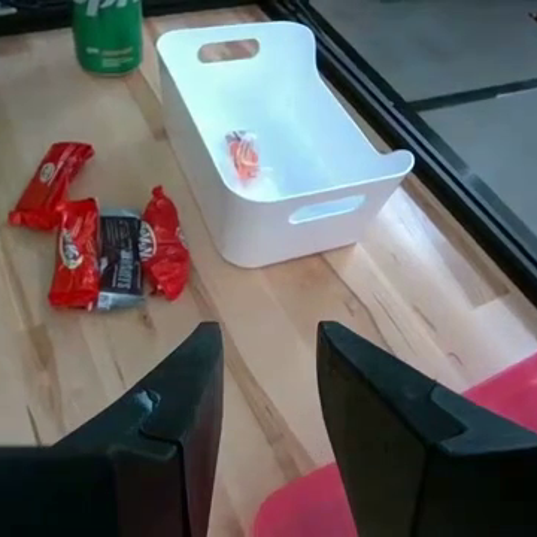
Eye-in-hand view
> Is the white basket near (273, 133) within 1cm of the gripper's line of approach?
No
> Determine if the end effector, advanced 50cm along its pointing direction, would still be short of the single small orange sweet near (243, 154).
No
